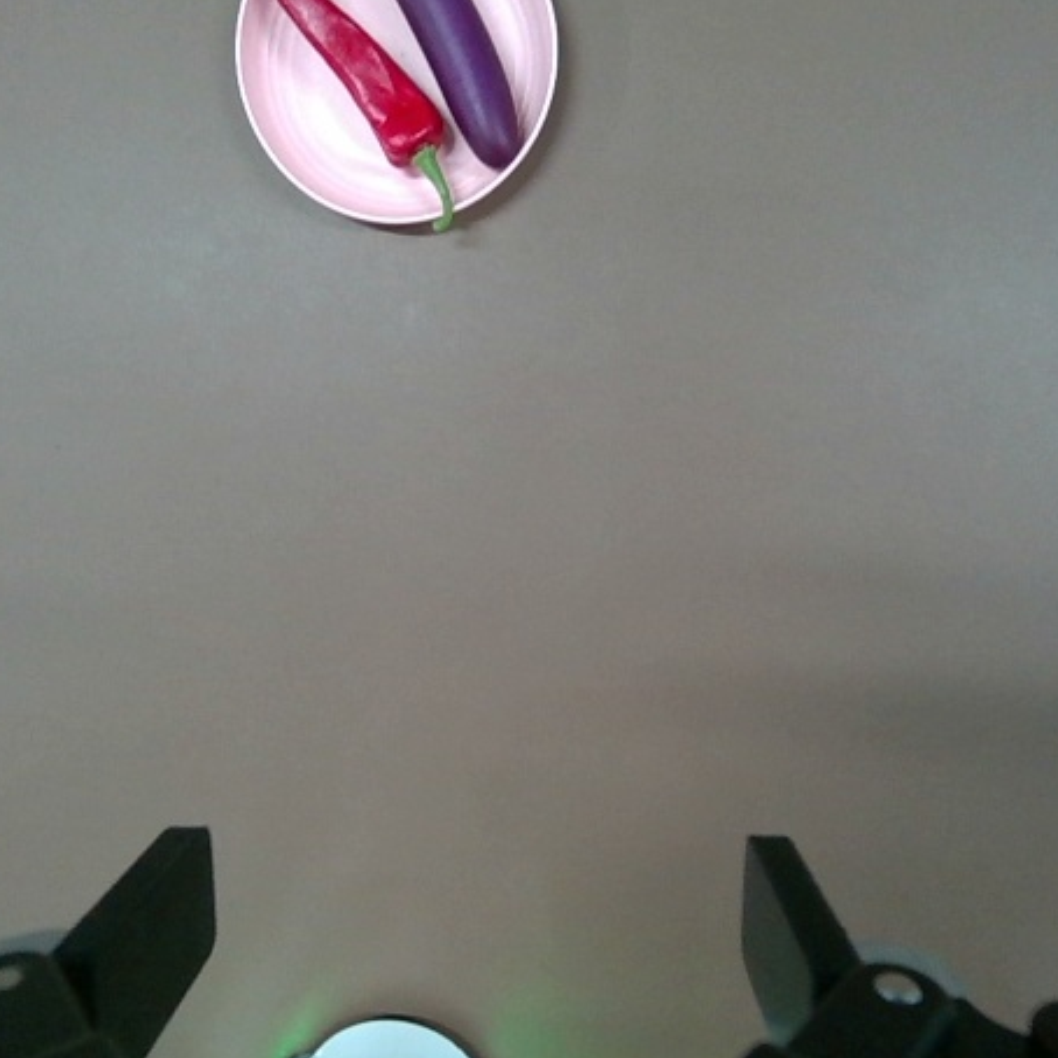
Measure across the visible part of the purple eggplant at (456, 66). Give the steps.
Real span ~ 3.7 cm
Edges: (436, 77), (492, 49)
Apparent span = sqrt((492 - 436)**2 + (77 - 49)**2) = 63 px
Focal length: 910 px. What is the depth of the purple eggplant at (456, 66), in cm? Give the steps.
Distance from the camera = focal length * real span / apparent span = 910 * 3.7 / 63 = 53.4 cm
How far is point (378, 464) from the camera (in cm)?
61.4
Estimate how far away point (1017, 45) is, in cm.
55.0
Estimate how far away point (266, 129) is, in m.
0.56
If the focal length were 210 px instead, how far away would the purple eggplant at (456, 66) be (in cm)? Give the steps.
Distance from the camera = focal length * real span / apparent span = 210 * 3.7 / 63 = 12.3 cm
